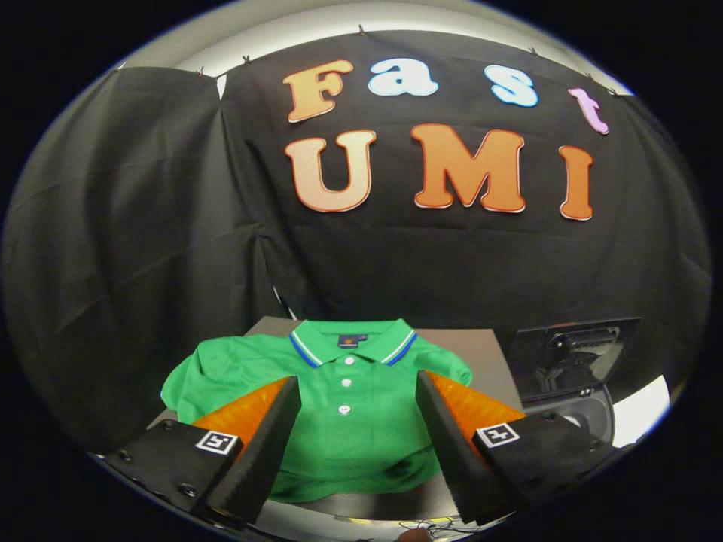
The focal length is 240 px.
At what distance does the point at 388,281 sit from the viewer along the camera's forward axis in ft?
2.936

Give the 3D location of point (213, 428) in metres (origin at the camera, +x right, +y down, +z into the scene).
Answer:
(-0.063, 0.077, 0.065)

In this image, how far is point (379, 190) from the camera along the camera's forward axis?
0.763 meters

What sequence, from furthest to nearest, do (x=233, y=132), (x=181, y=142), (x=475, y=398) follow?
1. (x=233, y=132)
2. (x=181, y=142)
3. (x=475, y=398)

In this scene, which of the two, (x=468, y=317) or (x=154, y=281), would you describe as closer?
(x=154, y=281)

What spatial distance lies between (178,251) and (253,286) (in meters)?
0.353

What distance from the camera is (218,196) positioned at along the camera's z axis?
0.686 metres

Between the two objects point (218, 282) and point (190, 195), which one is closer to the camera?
point (190, 195)

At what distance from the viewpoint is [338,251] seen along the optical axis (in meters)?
0.892

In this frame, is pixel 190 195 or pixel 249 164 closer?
pixel 190 195

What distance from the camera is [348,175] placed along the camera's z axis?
29.62 inches

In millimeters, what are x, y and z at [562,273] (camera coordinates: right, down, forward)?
(793, 7, 706)

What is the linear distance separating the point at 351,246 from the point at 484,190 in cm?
52.4

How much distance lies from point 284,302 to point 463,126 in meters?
1.045

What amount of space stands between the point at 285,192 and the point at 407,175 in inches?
17.08

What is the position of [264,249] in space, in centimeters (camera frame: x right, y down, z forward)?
(-37.7, -9.7, 89.3)

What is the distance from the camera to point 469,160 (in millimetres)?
655

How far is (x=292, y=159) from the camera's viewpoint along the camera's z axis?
0.753 metres

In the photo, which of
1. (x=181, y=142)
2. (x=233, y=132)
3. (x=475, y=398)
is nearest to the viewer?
(x=475, y=398)

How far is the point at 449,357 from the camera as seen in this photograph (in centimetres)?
23.0

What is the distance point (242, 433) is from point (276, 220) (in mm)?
903

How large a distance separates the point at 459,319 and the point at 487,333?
59.9cm

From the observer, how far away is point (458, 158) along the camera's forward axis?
66.0 centimetres
